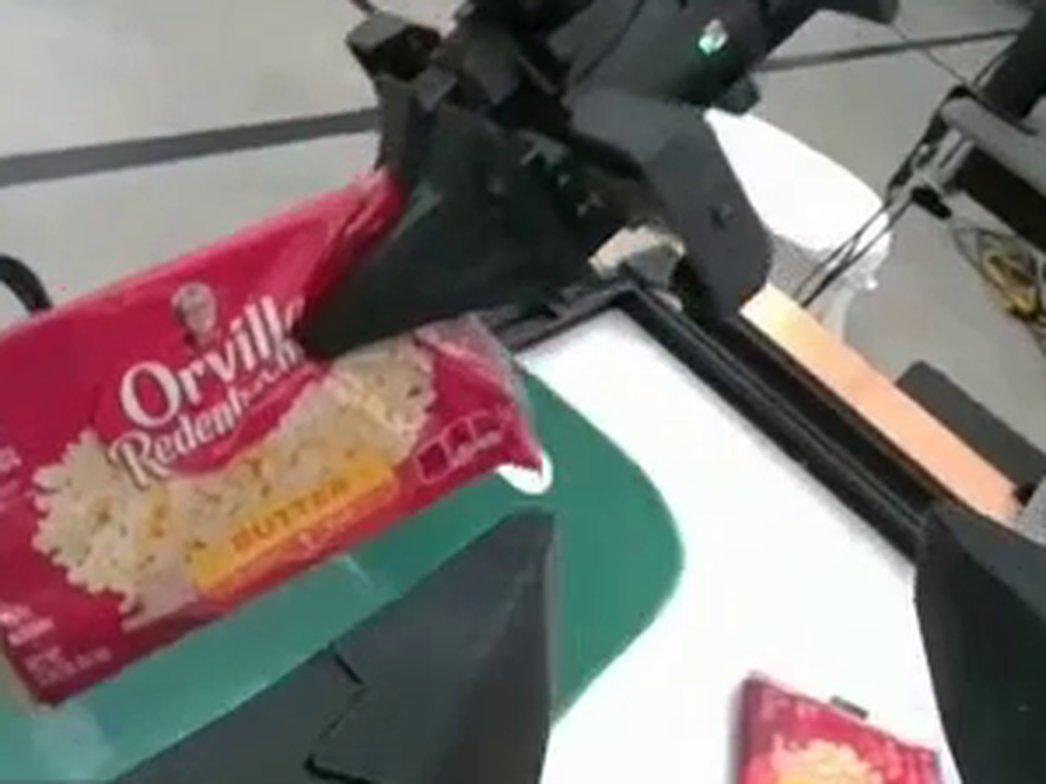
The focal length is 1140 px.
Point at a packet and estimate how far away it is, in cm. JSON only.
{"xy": [110, 467], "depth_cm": 29.1}
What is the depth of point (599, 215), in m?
0.297
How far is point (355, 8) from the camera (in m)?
2.841
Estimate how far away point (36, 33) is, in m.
2.116
